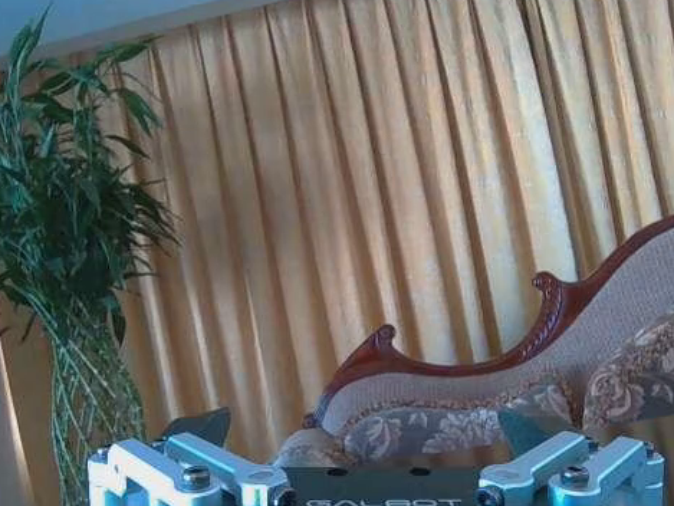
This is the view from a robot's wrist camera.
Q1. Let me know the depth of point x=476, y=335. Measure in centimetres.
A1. I'd say 243.3 cm.

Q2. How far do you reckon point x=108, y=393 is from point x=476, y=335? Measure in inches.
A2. Looks like 58.6 in.

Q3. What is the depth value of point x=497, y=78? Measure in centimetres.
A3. Roughly 246.4 cm from the viewpoint.

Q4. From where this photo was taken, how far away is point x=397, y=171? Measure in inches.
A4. About 98.3 in from the camera.

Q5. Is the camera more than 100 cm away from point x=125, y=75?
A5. Yes.

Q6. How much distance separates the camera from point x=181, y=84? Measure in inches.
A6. That's 102.8 in.

